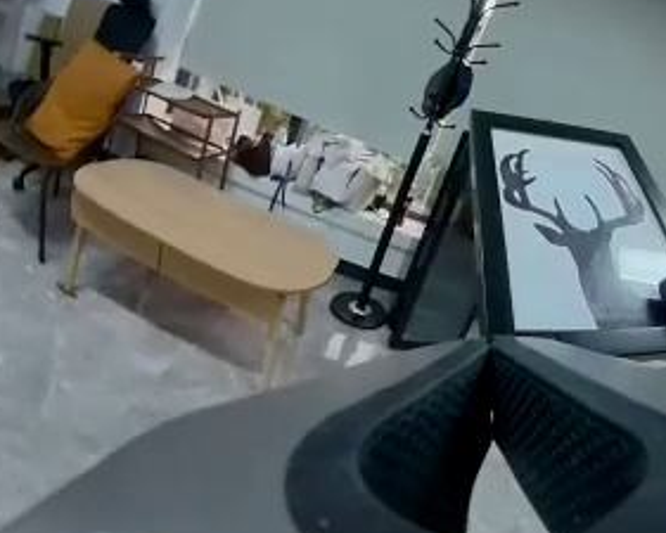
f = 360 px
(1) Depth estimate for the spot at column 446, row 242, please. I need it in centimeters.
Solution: The spot at column 446, row 242 sits about 143.3 cm away.
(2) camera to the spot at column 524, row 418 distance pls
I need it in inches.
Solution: It's roughly 3.6 in from the lens.
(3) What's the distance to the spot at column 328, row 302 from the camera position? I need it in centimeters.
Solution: Looks like 192.1 cm.
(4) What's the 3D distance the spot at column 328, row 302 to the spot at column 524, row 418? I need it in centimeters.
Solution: Close to 183.6 cm.
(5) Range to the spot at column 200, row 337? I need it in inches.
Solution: Around 57.7 in.
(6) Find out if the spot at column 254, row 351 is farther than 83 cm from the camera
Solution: yep
